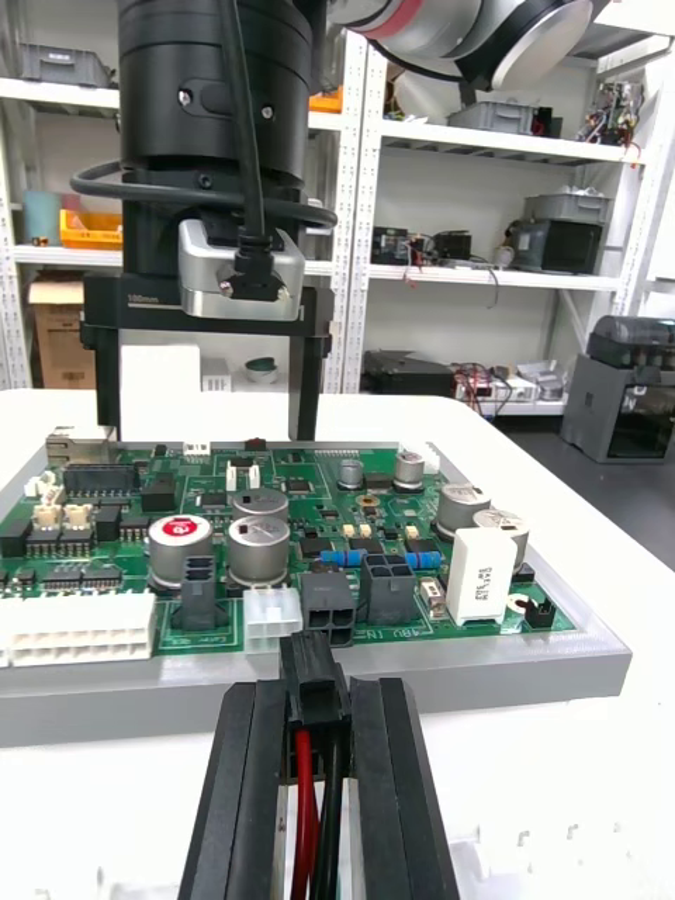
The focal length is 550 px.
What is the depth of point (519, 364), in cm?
316.1
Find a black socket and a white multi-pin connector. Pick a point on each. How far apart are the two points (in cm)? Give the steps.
Black socket: pixel (328, 601), depth ≈ 14.9 cm
White multi-pin connector: pixel (69, 627), depth ≈ 13.8 cm
Offset in the image plane ≈ 6.5 cm
Depth offset = 14.9 - 13.8 = 1.1 cm
Straight-line distance = sqrt(offset in the image plane^2 + depth offset^2) = sqrt(6.5^2 + 1.1^2) = 6.6 cm
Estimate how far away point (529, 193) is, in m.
2.943
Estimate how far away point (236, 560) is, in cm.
16.8
